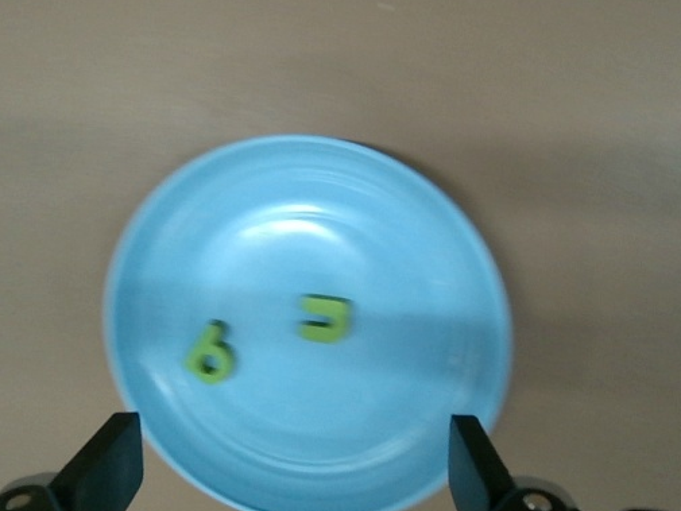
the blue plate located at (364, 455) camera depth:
10.9 inches
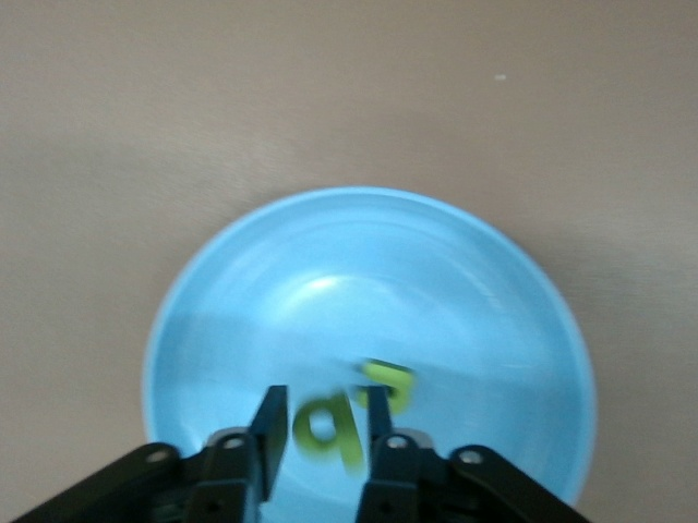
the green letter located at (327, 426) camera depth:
7.9 inches
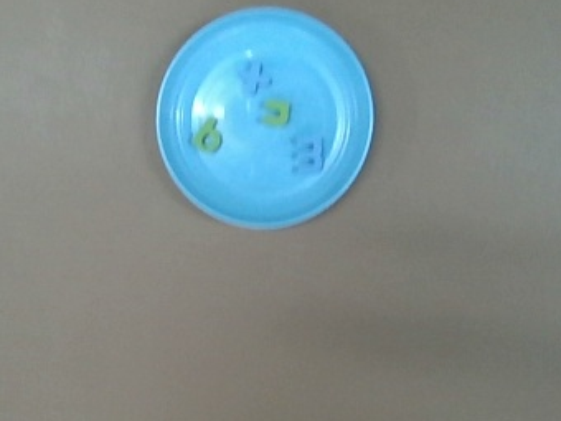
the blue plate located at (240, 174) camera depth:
24.4 inches
